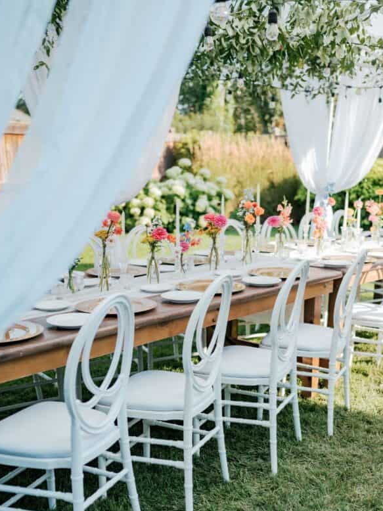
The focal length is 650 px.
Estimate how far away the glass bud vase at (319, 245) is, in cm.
462.5
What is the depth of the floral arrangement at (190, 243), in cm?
360.7
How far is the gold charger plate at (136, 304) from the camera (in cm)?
286.3
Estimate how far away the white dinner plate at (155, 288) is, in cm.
322.7
